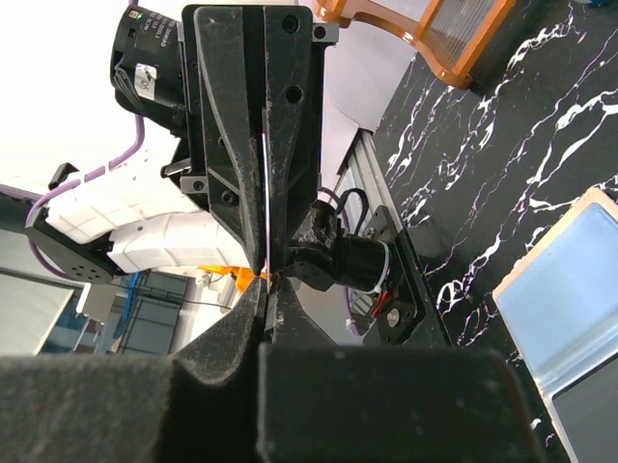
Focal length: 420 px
Query: camera to the surface at 229,88 distance pls
I need it in cm.
Result: 18.6 centimetres
Query: camera to the surface at 147,296 distance pls
I need it in cm.
Result: 258.2 centimetres
Query: camera to the surface at 244,88 distance pls
I need it in cm.
Result: 18.6 centimetres
Query: camera to the surface at 497,331 distance pls
I need it in cm.
Result: 31.0 centimetres
Query: camera to the surface at 419,193 distance pls
I need it in cm.
Result: 48.4 centimetres
Query: camera to the surface at 298,73 distance pls
I need it in cm.
Result: 19.1 centimetres
Query: Please report the distance between the lens and the surface at 348,220. I need it in cm.
Result: 67.9 centimetres
Query: How far is the surface at 147,296 located from the surface at 298,73 in cm?
Result: 264.2 centimetres
